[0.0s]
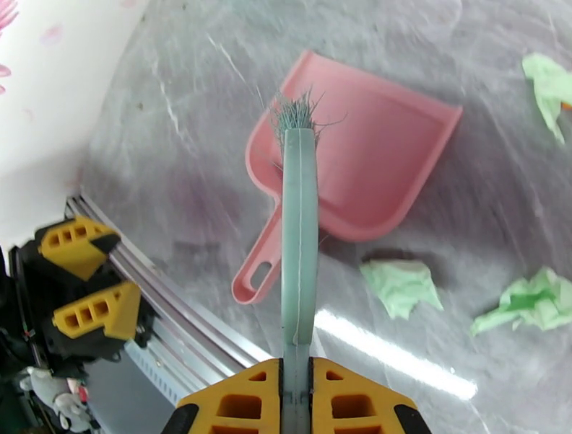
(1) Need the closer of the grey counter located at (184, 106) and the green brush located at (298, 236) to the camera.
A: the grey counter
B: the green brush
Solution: B
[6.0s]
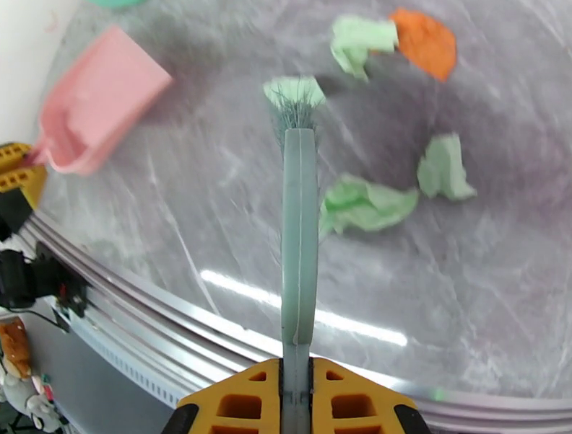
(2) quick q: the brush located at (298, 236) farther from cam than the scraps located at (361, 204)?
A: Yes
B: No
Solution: B
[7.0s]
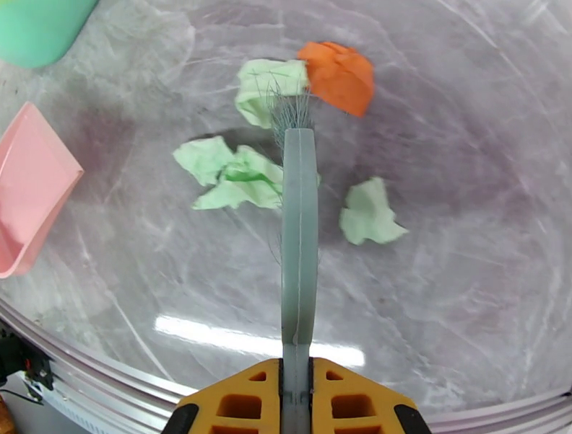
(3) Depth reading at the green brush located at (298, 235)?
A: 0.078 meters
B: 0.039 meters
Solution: A
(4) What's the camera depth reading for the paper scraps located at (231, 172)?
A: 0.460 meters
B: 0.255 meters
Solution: B
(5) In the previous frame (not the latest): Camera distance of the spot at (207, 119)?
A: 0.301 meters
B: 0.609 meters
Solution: A
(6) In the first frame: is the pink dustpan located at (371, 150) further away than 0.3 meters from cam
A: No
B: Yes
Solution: A
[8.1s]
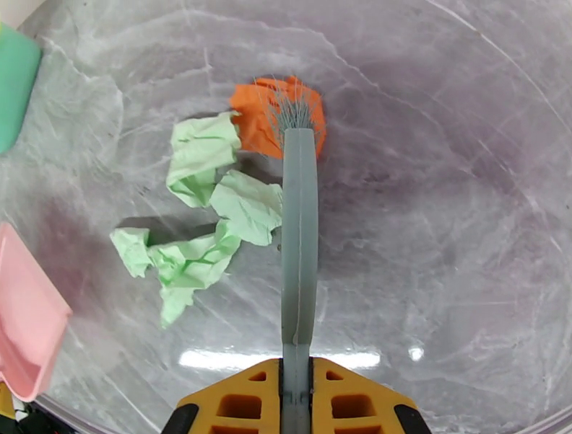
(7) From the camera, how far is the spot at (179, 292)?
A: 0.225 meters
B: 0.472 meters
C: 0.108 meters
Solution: A
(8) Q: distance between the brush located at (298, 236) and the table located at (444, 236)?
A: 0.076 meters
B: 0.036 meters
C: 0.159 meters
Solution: C
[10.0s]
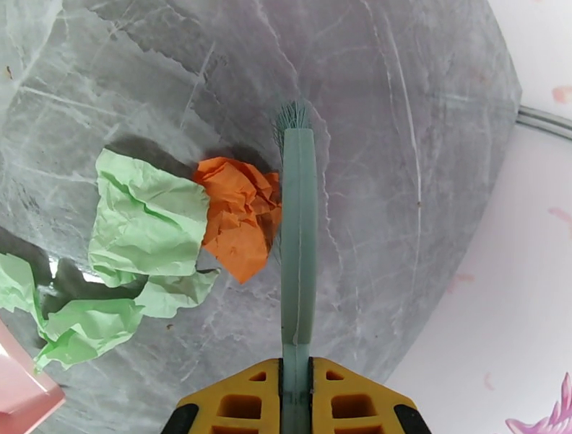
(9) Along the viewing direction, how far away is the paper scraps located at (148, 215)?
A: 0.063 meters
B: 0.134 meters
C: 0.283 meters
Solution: B
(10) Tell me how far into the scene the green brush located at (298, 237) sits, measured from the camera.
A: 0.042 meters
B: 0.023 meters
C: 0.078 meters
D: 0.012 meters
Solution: C
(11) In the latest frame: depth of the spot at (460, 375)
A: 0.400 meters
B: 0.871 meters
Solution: A
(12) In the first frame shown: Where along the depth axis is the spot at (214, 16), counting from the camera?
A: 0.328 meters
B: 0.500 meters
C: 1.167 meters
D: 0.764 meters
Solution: A
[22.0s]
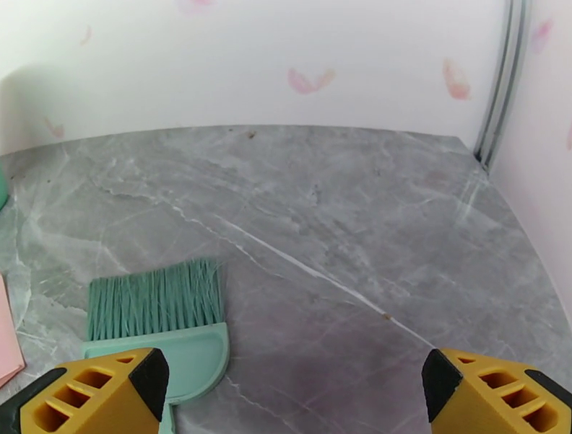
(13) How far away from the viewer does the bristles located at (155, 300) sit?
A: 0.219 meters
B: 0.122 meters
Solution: A
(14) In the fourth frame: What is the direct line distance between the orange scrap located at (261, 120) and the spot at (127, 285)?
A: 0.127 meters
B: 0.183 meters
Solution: B
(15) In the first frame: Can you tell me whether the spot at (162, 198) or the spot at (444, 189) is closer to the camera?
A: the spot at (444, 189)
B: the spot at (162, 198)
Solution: A
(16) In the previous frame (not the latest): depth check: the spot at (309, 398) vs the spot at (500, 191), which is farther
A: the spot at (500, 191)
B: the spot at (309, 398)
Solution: A
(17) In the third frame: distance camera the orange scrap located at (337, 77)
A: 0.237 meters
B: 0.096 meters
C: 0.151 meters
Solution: A
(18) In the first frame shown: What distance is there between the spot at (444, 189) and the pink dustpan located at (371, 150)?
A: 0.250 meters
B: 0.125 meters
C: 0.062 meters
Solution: C
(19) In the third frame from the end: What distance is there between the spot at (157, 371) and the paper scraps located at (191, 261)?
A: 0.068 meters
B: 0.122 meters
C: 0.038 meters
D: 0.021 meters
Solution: B
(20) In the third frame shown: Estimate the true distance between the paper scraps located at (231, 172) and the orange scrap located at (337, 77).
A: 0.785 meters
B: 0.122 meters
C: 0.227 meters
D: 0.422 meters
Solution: B
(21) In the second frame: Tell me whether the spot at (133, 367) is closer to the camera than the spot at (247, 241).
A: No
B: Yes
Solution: A
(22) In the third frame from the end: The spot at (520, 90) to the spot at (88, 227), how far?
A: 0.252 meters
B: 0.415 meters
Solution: B
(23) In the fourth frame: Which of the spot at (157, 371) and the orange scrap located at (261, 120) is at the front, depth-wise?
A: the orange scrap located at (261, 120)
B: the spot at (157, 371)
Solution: A
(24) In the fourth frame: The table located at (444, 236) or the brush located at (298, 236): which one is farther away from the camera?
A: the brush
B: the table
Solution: B
